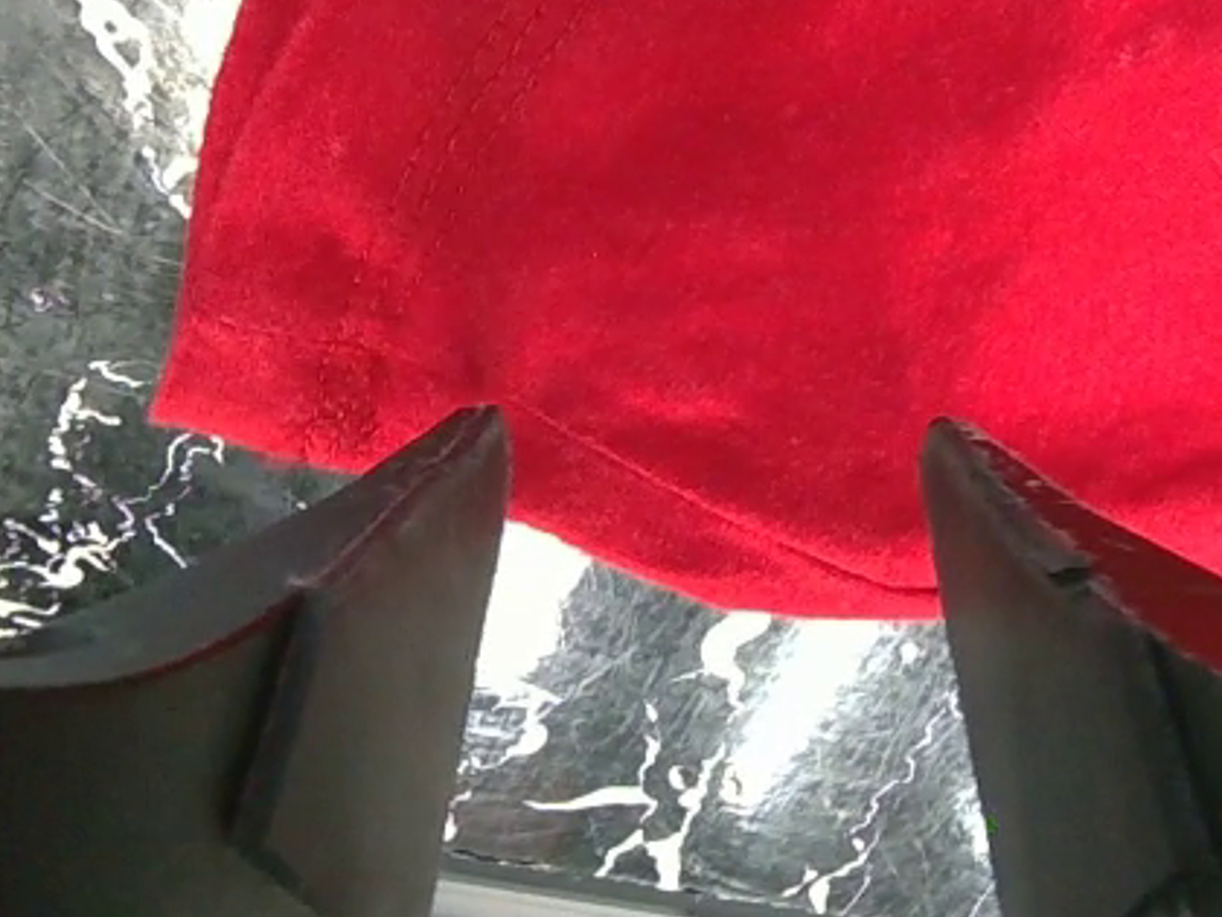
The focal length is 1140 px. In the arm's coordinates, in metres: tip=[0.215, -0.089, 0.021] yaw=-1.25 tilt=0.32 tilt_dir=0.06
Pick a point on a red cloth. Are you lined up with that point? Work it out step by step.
Red cloth: at (819, 18)
Going straight down, the gripper lands at: (709, 398)
Error right in the image ~ 0.013 m
Error up in the image ~ 0.054 m
Image right, in the arm's axes = (cos(yaw), sin(yaw)) = (cos(-1.25), sin(-1.25)) = (0.315, -0.949)
Image up, in the arm's axes = (-sin(yaw), cos(yaw)) = (0.949, 0.315)
Move = error right * image right + error up * image up = 0.013 * (0.315, -0.949) + 0.054 * (0.949, 0.315) = (0.055, 0.005) m
New position = tip + move = (0.215, -0.089) + (0.055, 0.005) = (0.270, -0.084) m
Length of the move = sqrt(0.055**2 + 0.005**2) = 0.055 m
Lined up (within 0.02 m)? 0.055 >= 0.02, so no
